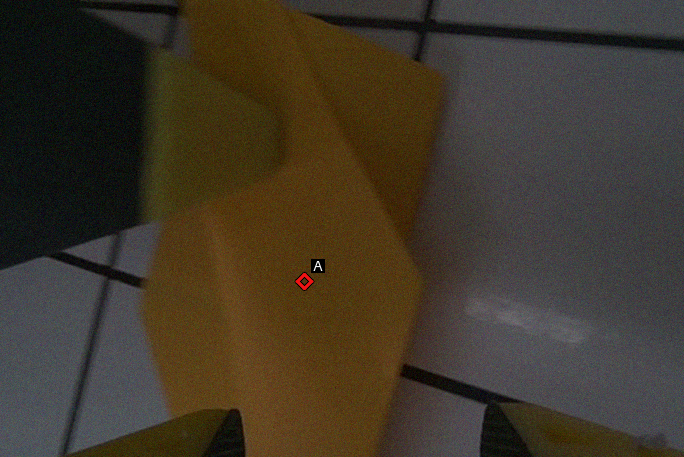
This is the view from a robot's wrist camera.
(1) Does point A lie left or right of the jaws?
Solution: left
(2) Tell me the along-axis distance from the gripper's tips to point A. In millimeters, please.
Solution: ~67 millimeters
